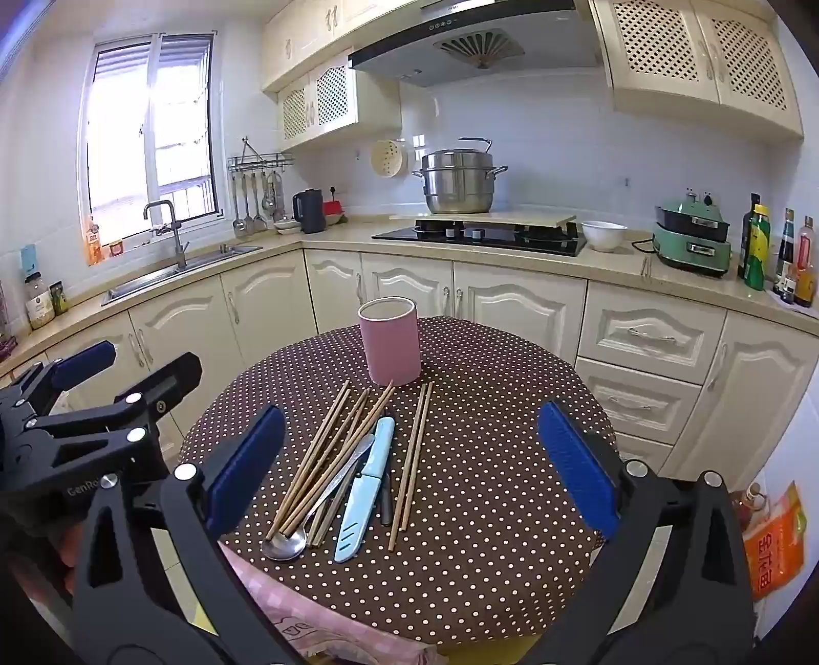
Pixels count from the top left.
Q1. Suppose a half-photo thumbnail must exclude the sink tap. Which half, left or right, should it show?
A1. Right

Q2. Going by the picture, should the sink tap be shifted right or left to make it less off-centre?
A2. Right

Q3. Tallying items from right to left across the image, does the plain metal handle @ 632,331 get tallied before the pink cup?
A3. Yes

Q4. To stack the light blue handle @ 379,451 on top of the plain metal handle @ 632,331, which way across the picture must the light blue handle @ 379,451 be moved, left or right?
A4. Right

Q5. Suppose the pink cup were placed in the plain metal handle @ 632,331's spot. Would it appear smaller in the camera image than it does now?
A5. Yes

